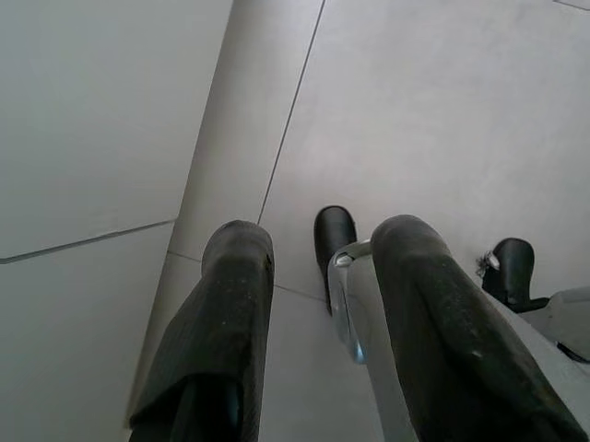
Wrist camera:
Measured from the camera, point (30, 247) is 27.7 cm away.
Measured from the camera, point (274, 169) is 63.4 cm away.
Measured from the camera, point (140, 130) is 38.1 cm away.
Measured from the camera, point (343, 67) is 61.3 cm away.
Measured from the camera, point (25, 282) is 28.4 cm away.
Measured from the camera, point (395, 60) is 61.0 cm away.
